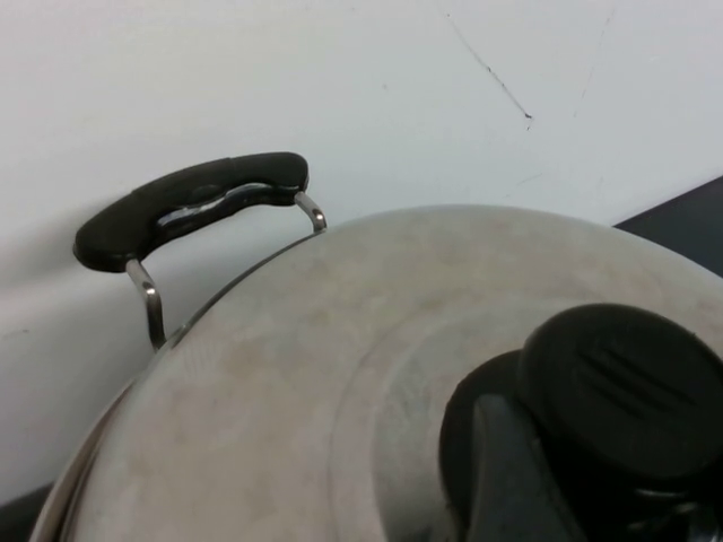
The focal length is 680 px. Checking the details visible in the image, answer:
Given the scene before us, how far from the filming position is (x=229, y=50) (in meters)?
0.234

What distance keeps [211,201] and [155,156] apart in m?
0.033

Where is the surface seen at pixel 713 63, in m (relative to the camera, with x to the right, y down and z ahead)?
(0.194, -0.118, 0.374)

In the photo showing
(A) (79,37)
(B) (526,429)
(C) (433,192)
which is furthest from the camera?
(C) (433,192)

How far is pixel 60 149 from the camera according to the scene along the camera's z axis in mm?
224

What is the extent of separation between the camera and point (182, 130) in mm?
239

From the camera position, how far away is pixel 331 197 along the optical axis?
0.286 metres

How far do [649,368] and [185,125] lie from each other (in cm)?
18.0

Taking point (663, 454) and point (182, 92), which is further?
point (182, 92)

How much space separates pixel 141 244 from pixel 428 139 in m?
0.138

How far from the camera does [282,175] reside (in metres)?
0.229

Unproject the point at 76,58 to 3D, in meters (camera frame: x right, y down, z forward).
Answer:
(-0.086, -0.068, 0.212)

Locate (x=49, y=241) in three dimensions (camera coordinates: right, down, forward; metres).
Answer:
(-0.107, -0.013, 0.239)

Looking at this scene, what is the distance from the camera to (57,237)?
239 millimetres

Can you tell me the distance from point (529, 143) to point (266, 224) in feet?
0.458

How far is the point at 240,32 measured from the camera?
0.233 m

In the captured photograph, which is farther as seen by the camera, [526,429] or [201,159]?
[201,159]

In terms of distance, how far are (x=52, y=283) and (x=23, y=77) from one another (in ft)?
0.247

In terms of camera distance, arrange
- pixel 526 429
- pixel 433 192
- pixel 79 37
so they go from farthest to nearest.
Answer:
1. pixel 433 192
2. pixel 79 37
3. pixel 526 429

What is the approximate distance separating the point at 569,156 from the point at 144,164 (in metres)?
0.218

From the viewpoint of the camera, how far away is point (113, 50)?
0.706 ft

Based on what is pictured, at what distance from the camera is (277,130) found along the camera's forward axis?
0.842 feet

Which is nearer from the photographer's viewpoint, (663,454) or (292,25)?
(663,454)
